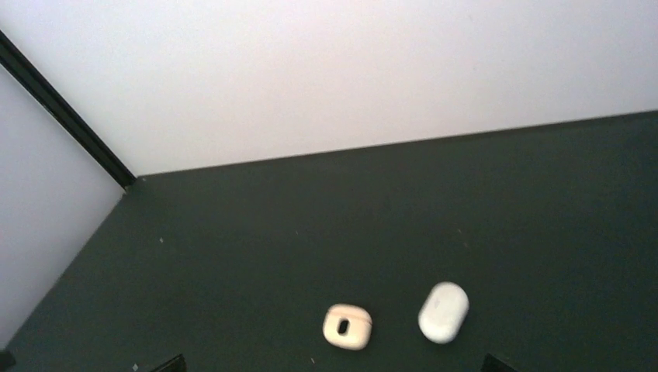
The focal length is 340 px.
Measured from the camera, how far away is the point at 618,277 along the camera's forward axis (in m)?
0.35

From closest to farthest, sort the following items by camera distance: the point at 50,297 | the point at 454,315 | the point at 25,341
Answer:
the point at 454,315
the point at 25,341
the point at 50,297

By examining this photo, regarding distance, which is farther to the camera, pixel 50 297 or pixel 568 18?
pixel 50 297

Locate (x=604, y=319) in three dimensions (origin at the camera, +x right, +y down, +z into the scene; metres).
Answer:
(0.278, 0.132, 0.331)

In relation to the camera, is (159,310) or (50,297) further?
(50,297)

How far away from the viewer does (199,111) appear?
64.7cm

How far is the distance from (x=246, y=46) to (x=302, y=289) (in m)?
0.39

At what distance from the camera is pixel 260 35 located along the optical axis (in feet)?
1.71

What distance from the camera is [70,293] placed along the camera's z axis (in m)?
0.58

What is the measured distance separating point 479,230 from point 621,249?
0.480 feet

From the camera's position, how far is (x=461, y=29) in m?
0.47

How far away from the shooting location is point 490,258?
40.9 centimetres

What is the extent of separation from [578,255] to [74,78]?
2.848 feet

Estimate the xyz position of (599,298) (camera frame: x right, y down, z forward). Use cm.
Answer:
(28.4, 11.6, 34.4)

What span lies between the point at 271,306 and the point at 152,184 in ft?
1.57

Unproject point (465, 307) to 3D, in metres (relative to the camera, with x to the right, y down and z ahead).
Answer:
(0.153, 0.131, 0.363)

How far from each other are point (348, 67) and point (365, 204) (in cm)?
22.0

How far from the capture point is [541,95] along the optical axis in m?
0.52

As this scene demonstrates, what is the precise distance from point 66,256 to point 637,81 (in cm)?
105.4

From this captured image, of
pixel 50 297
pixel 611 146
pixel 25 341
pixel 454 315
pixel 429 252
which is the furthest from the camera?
pixel 50 297

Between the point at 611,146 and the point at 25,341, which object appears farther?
the point at 25,341

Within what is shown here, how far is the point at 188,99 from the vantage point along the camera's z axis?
631mm

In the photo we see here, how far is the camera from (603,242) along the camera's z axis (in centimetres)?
38.4
